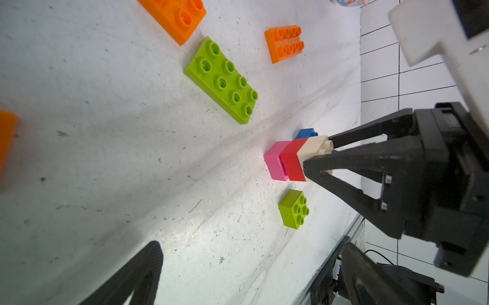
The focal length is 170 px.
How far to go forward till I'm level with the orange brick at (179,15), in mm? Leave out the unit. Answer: 68
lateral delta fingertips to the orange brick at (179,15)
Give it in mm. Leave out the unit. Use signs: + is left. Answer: 46
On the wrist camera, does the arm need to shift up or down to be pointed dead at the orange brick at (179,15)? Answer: up
